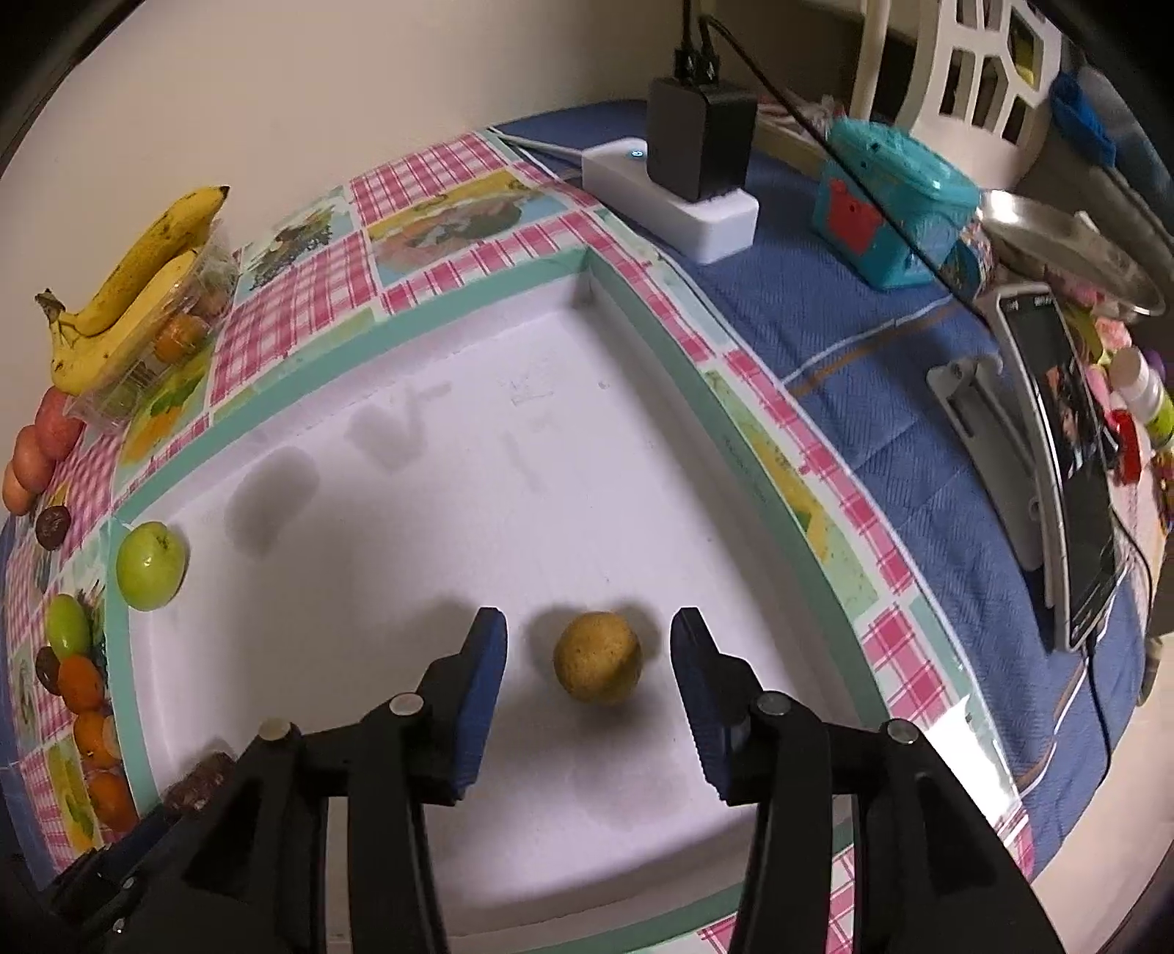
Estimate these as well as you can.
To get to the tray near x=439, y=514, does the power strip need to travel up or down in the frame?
Down
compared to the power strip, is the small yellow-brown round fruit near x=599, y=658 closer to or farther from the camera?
Closer
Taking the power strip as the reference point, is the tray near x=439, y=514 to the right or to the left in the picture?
Left
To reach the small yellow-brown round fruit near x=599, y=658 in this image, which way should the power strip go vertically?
Down
